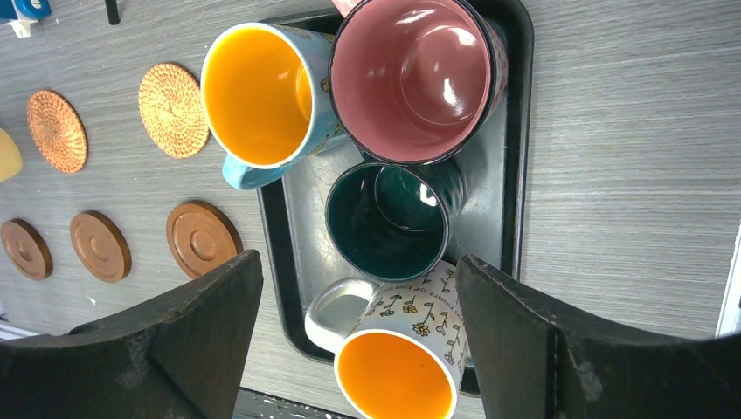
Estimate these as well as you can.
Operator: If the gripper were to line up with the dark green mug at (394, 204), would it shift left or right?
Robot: I'd say right.
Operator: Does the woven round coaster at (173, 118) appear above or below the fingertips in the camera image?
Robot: In the camera image, the woven round coaster at (173, 118) is above the fingertips.
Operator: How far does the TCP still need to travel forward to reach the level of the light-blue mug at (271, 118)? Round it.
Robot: 16 cm in the pointing direction.
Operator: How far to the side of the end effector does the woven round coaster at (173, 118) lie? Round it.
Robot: Probably 20 cm left.
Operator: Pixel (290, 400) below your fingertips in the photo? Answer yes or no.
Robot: Yes.
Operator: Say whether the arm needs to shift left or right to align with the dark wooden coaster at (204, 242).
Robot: Left, as far as I can tell.
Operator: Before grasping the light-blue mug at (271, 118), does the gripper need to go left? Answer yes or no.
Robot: yes
